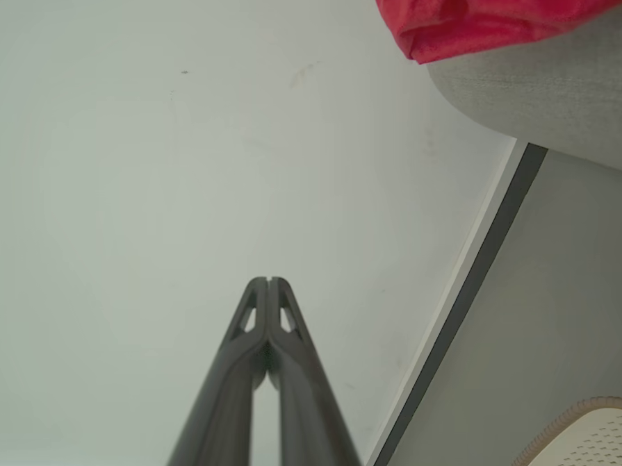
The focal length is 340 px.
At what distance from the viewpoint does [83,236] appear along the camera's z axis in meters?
0.549

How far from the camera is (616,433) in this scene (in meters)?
0.351

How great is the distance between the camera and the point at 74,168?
0.506m

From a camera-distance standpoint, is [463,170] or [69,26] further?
[463,170]

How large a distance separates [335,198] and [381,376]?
450 mm

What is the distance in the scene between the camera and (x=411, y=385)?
0.800m

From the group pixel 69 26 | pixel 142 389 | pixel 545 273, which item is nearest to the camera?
pixel 69 26

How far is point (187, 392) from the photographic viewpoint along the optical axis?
72.3 centimetres

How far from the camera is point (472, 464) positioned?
0.666 meters

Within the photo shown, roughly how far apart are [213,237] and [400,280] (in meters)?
0.369

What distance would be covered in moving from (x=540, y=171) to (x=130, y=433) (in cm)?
104.3

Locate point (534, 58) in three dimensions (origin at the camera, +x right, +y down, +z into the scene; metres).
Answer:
(0.143, -0.112, 0.241)

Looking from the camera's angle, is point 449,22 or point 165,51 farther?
point 165,51

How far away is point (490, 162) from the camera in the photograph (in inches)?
24.25

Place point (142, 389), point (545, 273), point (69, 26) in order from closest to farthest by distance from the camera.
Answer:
point (69, 26) < point (545, 273) < point (142, 389)

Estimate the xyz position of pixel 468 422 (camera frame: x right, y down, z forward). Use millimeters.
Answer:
(325, 394, 702)

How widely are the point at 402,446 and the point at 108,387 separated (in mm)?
775

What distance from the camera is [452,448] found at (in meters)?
0.730

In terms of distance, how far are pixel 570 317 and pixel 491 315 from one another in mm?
159

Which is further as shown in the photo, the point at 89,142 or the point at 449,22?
the point at 89,142

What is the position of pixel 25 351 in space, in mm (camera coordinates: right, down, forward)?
(-599, 245, 619)

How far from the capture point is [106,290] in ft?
1.956

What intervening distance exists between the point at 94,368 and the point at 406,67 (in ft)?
2.679
